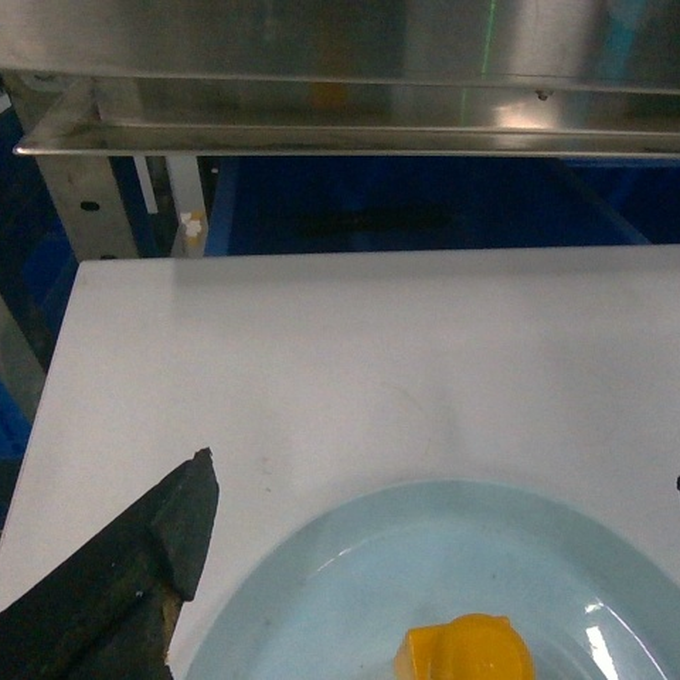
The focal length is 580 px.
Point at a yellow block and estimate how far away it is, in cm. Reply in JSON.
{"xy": [468, 649], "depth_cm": 14.1}
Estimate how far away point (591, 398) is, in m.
0.276
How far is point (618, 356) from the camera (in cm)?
29.9
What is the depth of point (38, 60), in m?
0.208
